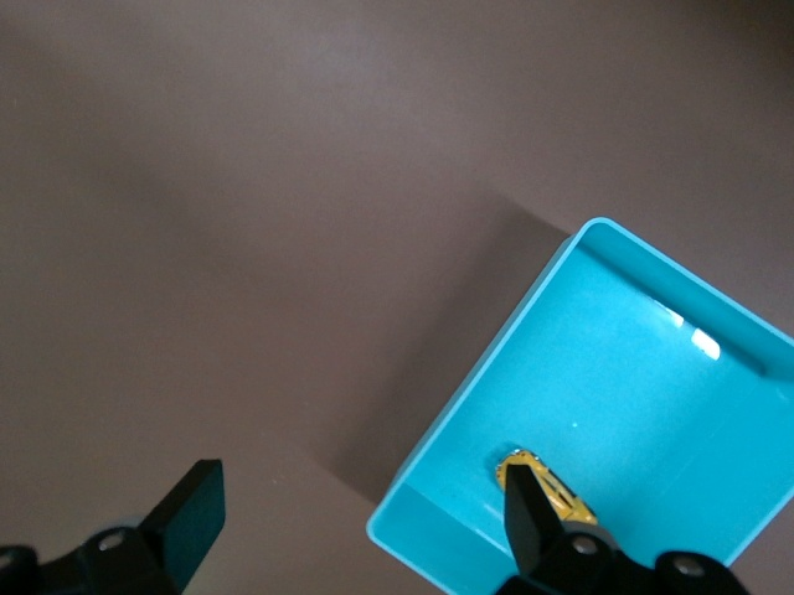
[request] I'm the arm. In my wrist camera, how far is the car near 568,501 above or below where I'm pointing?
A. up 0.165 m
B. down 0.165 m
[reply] B. down 0.165 m
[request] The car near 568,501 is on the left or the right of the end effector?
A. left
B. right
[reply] B. right
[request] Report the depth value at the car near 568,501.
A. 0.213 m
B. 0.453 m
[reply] B. 0.453 m
